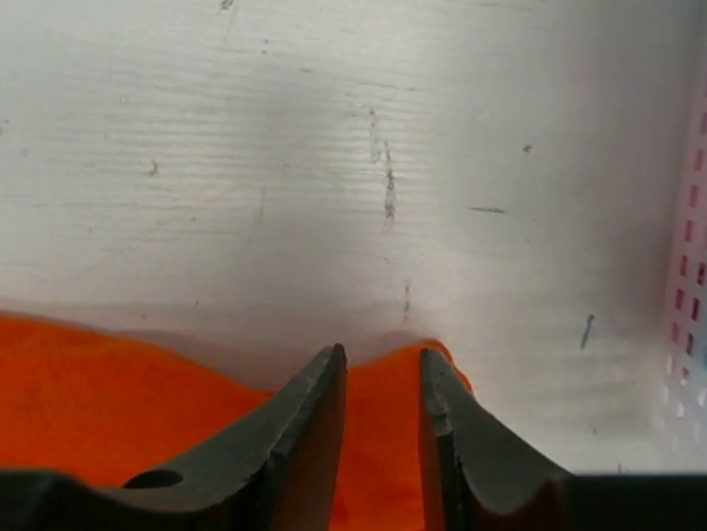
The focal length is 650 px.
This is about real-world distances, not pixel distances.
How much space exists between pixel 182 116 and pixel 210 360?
7.2cm

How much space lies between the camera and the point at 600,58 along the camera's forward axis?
19.6 centimetres

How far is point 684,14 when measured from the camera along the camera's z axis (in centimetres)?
19.6

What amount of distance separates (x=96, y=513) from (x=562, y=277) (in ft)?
0.617

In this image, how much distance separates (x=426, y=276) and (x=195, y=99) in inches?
3.35

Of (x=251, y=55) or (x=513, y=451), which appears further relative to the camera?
(x=251, y=55)

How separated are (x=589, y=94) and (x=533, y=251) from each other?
0.169ft

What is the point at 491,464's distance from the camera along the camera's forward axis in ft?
0.264

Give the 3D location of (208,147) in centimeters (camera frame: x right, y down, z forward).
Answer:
(-4.1, -3.4, 19.0)

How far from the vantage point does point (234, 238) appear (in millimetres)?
195

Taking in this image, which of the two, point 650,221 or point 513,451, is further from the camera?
point 650,221

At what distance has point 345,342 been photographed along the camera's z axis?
0.670 feet

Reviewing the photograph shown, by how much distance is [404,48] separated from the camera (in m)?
0.191

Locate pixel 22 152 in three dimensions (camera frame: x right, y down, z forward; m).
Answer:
(-0.091, -0.031, 0.186)

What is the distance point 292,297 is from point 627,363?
116 mm

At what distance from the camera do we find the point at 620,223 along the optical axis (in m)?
0.206

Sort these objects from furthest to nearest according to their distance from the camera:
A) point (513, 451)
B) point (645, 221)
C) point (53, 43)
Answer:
point (645, 221) → point (53, 43) → point (513, 451)

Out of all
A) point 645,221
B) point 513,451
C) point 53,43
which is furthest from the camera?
point 645,221

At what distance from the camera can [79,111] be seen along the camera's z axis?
0.186 m

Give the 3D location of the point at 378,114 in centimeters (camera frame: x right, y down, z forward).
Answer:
(0.8, -4.5, 19.3)

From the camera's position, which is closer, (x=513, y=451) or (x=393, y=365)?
(x=513, y=451)

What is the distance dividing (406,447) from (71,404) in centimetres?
9.7

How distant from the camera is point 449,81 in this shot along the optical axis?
0.193m
